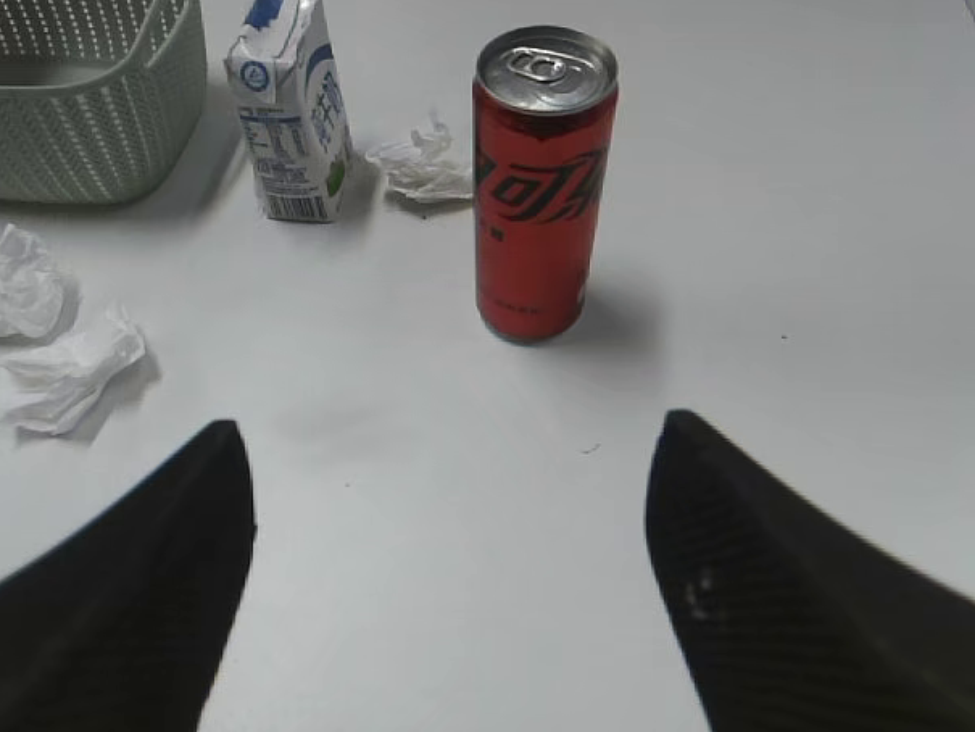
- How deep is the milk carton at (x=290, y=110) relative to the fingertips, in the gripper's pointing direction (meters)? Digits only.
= 0.300
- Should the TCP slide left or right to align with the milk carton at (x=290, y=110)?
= left
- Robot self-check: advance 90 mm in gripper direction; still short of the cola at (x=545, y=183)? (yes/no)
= yes
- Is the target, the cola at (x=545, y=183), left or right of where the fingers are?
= right
